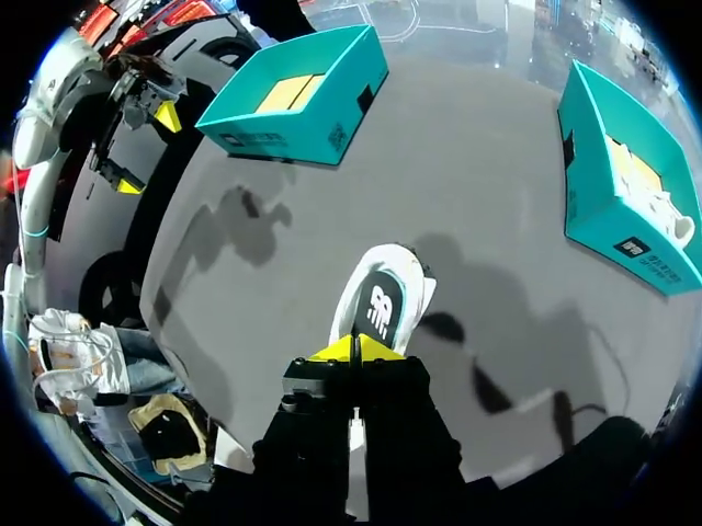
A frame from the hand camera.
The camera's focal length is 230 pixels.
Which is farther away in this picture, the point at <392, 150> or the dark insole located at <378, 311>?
point at <392, 150>
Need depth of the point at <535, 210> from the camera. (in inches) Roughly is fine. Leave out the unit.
11
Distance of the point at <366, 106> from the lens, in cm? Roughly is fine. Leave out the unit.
40
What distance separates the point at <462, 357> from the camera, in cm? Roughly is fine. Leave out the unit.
26
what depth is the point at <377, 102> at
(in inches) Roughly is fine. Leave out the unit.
16
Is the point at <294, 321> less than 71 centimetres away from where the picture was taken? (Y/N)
Y
